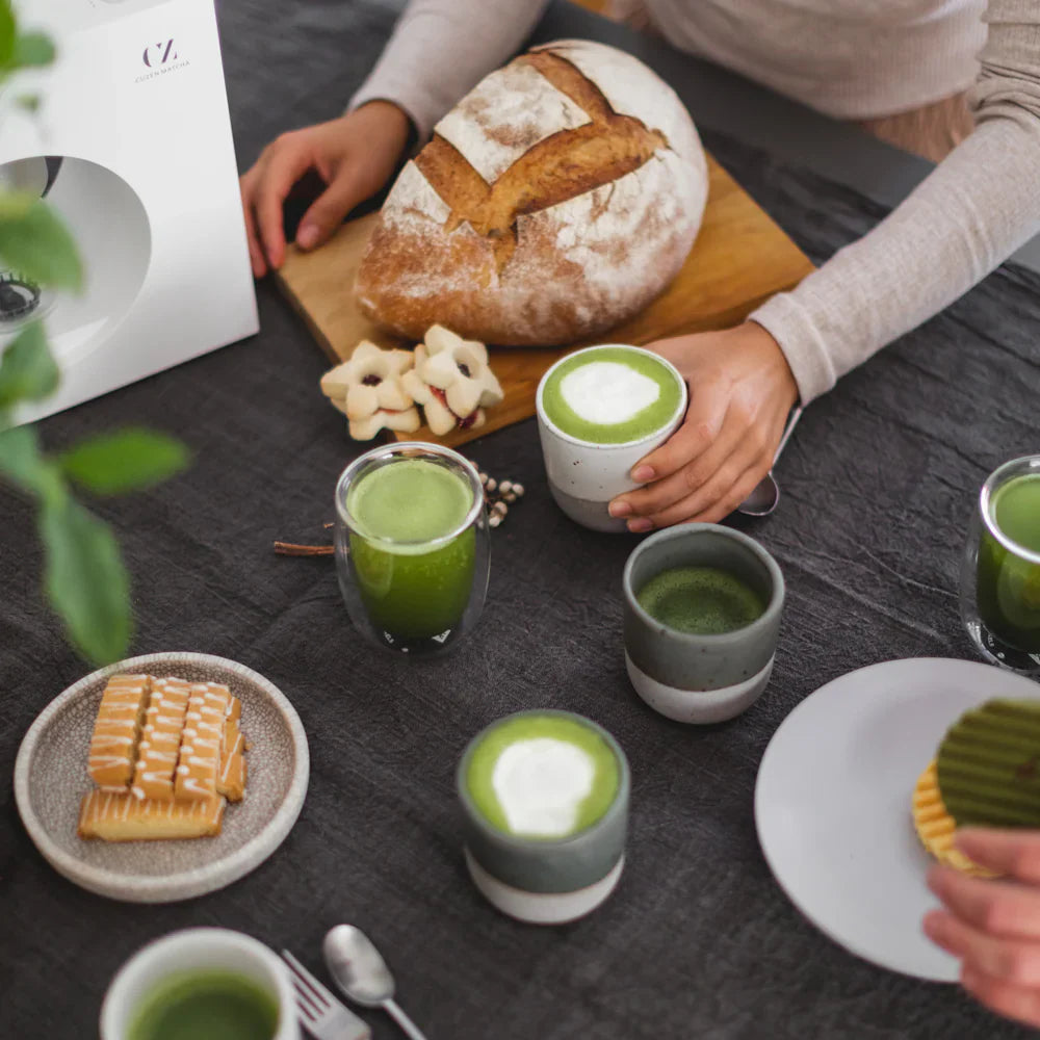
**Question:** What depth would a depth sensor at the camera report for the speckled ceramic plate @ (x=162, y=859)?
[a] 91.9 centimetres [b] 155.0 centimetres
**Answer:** [a]

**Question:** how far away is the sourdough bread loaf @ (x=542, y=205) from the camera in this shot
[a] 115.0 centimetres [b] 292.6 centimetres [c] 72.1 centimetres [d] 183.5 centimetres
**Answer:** [a]

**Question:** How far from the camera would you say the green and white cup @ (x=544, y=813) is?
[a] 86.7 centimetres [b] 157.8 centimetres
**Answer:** [a]

